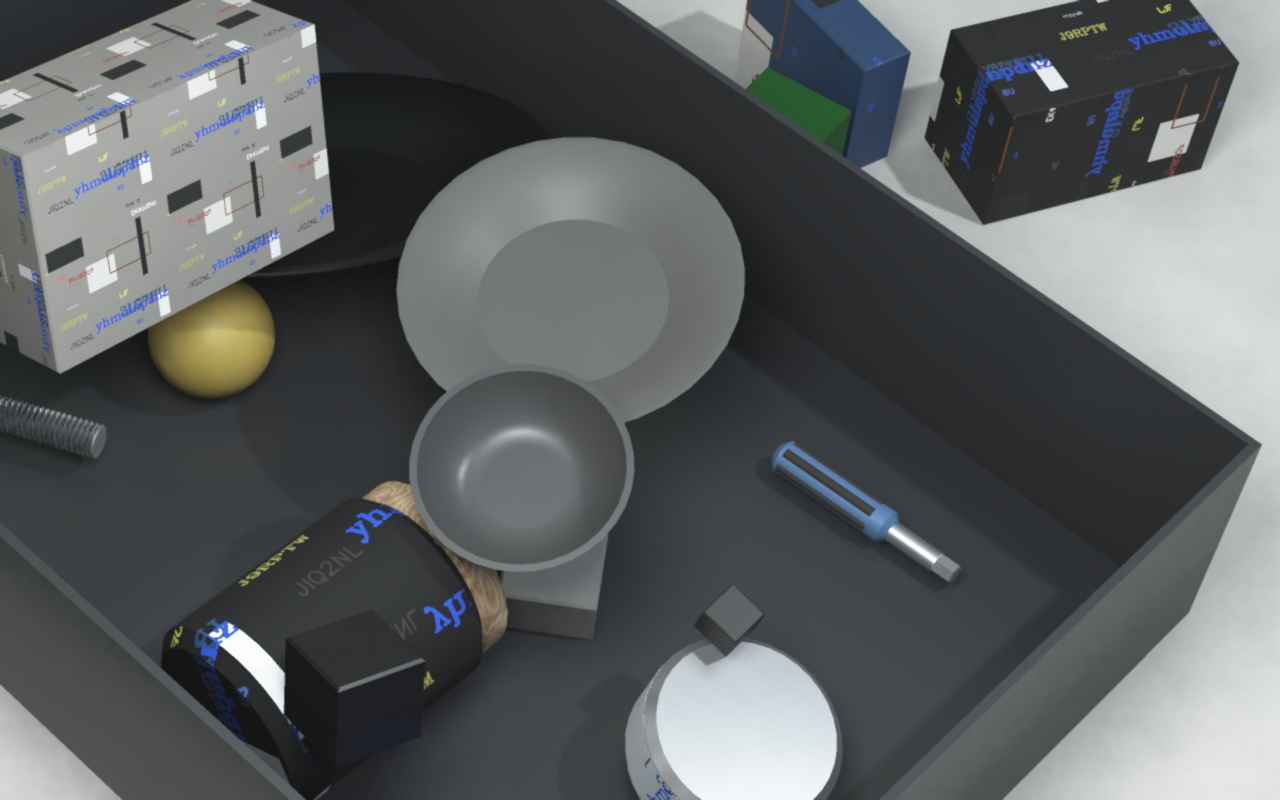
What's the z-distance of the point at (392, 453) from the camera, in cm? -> 117.5 cm
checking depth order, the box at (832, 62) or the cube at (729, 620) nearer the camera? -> the cube
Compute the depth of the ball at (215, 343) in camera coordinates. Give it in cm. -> 114.6 cm
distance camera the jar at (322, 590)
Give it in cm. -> 101.5 cm
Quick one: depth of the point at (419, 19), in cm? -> 132.8 cm
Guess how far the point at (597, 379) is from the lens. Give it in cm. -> 110.4 cm
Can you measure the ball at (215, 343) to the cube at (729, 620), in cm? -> 27.0 cm
